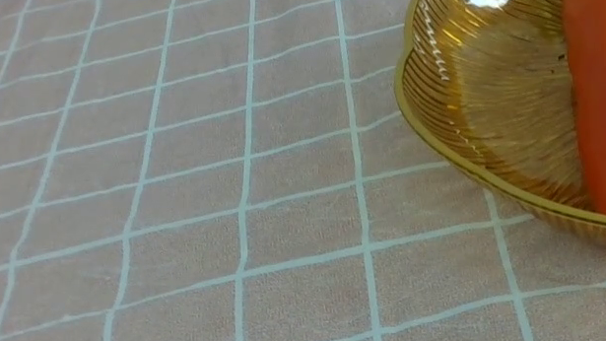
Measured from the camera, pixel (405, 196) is 13 in away.
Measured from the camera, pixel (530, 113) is 14 in away.
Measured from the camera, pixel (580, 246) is 11 in away.
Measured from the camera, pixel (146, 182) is 16 in away.
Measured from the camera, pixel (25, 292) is 14 in away.
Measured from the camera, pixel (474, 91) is 14 in away.
